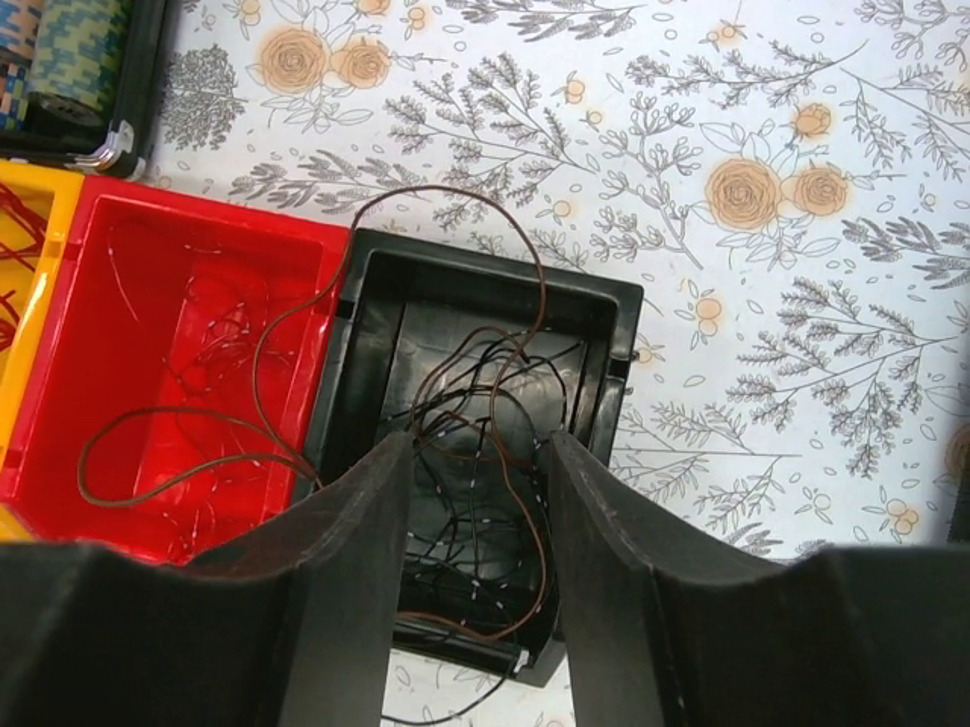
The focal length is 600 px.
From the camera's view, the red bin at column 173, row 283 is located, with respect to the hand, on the left.
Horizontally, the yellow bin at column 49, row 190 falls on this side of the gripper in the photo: left
